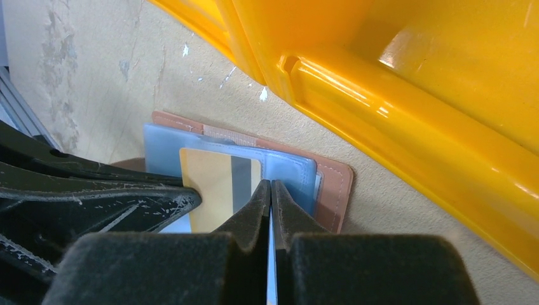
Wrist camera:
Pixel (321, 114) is 3.5 cm above the table.
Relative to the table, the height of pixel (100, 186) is 6.6 cm.
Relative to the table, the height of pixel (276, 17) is 5.6 cm.
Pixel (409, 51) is 0.0 cm above the table.
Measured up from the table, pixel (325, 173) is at 0.0 cm.
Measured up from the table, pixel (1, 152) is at 9.6 cm.
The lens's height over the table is 12.3 cm.
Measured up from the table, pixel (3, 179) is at 10.1 cm.
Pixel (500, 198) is 4.3 cm above the table.
